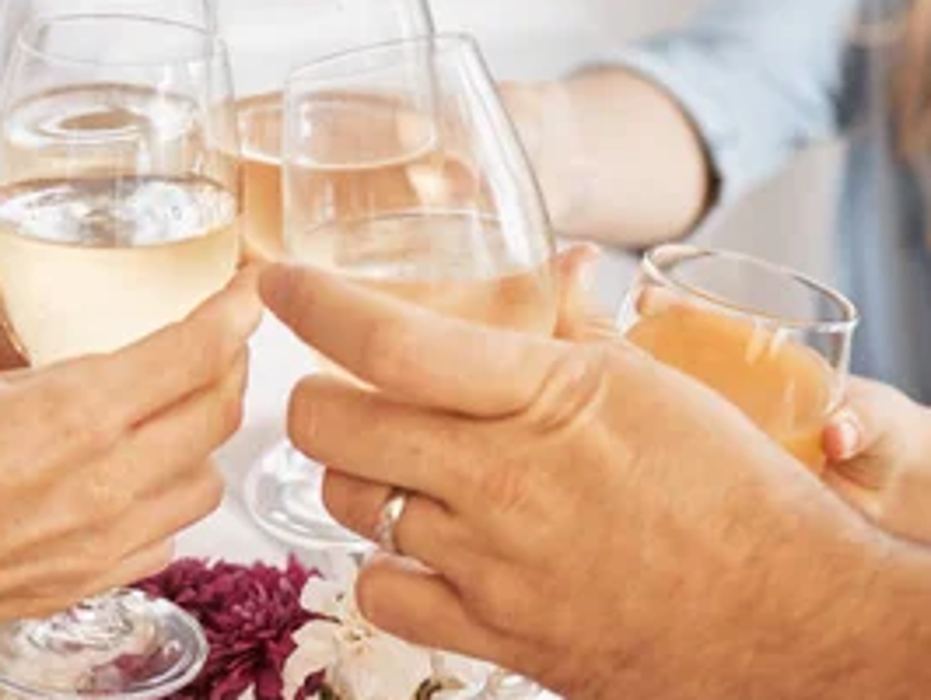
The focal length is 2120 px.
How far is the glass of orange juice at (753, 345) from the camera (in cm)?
104.5
